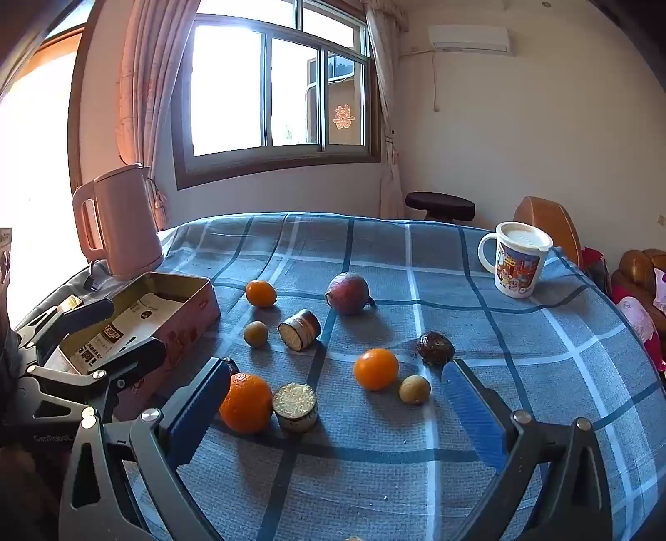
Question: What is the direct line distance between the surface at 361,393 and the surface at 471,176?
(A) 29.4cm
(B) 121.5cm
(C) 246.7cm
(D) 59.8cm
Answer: (C)

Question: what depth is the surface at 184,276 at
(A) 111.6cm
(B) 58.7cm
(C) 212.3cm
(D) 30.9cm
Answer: (D)

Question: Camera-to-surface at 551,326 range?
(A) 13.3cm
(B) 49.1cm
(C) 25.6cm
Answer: (C)

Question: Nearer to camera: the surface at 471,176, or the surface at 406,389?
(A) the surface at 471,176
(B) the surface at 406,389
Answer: (B)

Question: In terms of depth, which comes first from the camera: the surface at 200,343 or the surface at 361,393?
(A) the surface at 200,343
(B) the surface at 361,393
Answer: (B)

